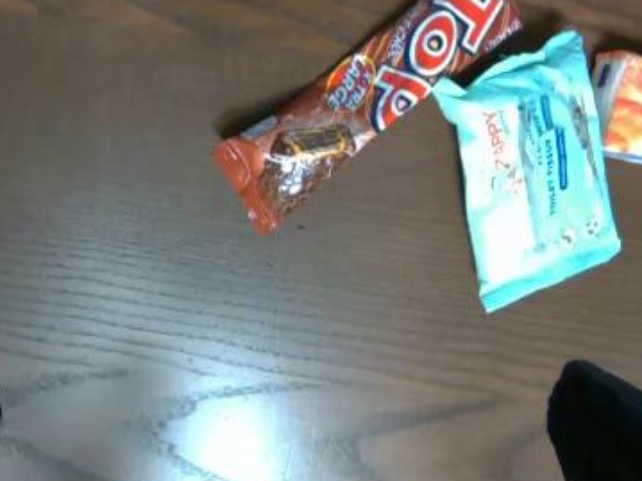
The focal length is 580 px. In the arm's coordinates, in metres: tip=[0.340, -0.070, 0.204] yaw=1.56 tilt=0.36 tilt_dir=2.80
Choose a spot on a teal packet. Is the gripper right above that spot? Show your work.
Teal packet: at (523, 115)
Where the gripper would land: (220, 205)
Gap right in the picture ≈ 0.144 m
Gap up in the picture ≈ 0.048 m
Picture right, in the arm's axes = (cos(yaw), sin(yaw)) = (cos(1.56), sin(1.56)) = (0.011, 1.000)
Picture up, in the arm's axes = (-sin(yaw), cos(yaw)) = (-1.000, 0.011)
Move = gap right × picture right + gap up × picture up = 0.144 × (0.011, 1.000) + 0.048 × (-1.000, 0.011) = (-0.046, 0.145) m
Goal = tip + move = (0.340, -0.070) + (-0.046, 0.145) = (0.294, 0.075) m
Length of the move = √((-0.046)² + 0.145²) = 0.152 m
Lined up (within 0.02 m)? 0.152 ≥ 0.02, so no
